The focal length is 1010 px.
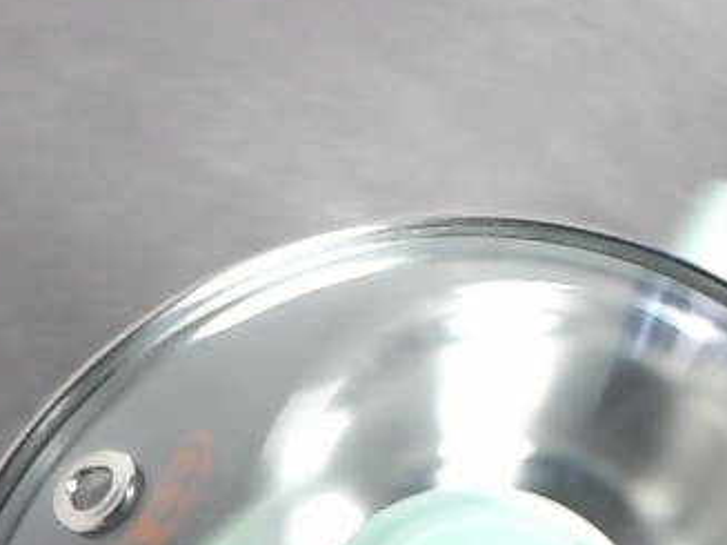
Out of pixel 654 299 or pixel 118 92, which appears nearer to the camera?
pixel 654 299

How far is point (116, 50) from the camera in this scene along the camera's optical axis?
55.4cm

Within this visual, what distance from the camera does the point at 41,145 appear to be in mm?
519

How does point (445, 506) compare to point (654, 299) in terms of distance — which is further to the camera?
point (654, 299)

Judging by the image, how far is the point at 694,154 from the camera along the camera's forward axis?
51.8 centimetres

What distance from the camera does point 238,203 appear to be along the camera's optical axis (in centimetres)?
50.1

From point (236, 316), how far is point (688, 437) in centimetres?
7.6

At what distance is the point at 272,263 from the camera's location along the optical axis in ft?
0.58

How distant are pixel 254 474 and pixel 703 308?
0.260ft

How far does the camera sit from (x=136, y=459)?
16.0 centimetres

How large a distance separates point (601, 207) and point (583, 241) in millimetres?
336

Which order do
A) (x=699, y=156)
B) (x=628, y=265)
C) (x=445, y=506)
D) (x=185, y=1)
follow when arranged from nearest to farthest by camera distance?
1. (x=445, y=506)
2. (x=628, y=265)
3. (x=699, y=156)
4. (x=185, y=1)

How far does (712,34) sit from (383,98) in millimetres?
192

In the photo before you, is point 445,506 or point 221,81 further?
point 221,81

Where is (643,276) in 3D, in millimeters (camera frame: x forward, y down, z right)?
(170, 1, 48)

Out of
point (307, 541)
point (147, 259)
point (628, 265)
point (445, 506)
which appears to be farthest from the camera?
point (147, 259)

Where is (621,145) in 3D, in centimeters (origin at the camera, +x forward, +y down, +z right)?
(52.0, -6.6, 13.4)

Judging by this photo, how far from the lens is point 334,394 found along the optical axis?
165 millimetres

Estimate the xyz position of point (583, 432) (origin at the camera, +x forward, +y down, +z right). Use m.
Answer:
(0.158, 0.026, 0.035)

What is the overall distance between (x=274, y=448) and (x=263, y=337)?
2.0 centimetres

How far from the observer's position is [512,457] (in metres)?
0.16

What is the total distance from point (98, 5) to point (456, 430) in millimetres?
466

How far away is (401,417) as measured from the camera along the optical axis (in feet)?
0.54
